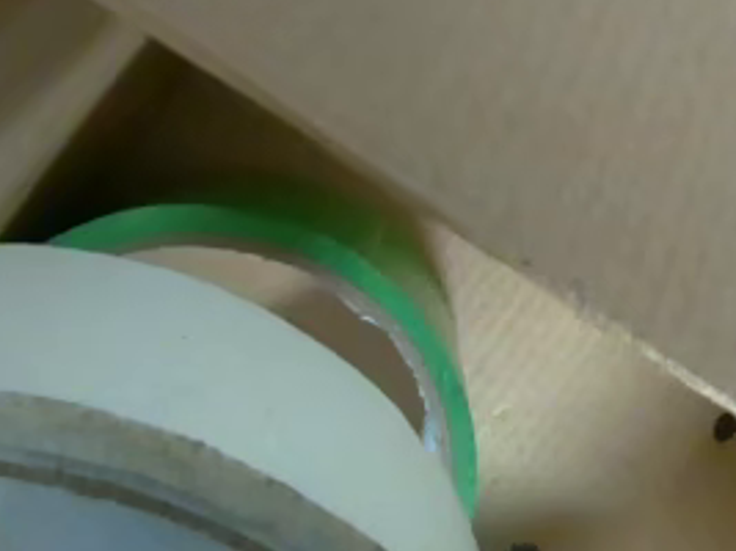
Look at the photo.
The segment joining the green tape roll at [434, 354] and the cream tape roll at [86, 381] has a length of 79 millimeters.
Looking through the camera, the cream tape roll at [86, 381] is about 68 millimeters away.
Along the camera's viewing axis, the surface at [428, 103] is 91 millimeters out.
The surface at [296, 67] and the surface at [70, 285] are 29 millimeters apart.
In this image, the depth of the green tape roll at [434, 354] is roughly 141 millimeters.
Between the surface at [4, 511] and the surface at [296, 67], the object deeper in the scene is the surface at [4, 511].
